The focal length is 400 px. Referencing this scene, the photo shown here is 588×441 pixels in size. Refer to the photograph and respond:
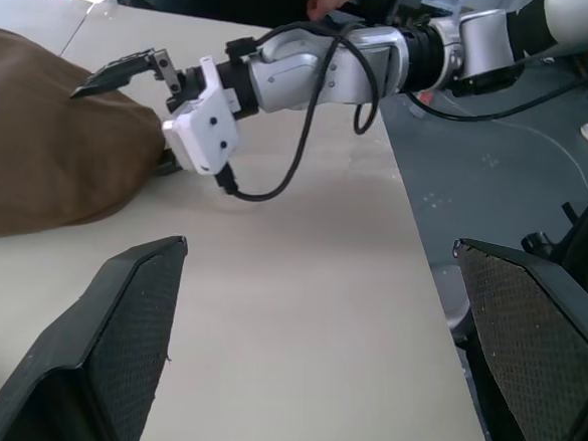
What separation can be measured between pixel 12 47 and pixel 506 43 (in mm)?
417

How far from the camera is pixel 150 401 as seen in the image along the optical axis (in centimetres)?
7.6

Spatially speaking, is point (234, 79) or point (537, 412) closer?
point (537, 412)

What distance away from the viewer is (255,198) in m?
0.35

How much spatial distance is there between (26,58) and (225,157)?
0.642 feet

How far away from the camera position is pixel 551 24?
12.04 inches

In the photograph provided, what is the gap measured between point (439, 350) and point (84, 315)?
0.30 metres

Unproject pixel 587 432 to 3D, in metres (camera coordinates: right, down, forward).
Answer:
(0.047, 0.034, 0.063)

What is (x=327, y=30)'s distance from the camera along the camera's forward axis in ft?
0.96

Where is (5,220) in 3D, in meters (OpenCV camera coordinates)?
(-0.218, 0.000, 0.291)

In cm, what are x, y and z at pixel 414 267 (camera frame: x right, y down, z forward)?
(10.8, 4.3, 35.9)

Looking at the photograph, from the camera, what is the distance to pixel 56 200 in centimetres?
30.4

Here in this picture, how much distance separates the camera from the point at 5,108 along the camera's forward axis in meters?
0.29

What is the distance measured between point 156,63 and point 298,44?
106 millimetres

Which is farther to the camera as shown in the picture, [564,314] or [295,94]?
[295,94]

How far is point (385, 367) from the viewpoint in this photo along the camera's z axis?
0.951 ft

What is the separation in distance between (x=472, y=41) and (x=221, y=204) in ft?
0.84

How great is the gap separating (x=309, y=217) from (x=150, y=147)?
0.16 meters

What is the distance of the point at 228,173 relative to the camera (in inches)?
12.42

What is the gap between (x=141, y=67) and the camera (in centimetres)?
29.8

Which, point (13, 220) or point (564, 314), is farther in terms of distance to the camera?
point (13, 220)
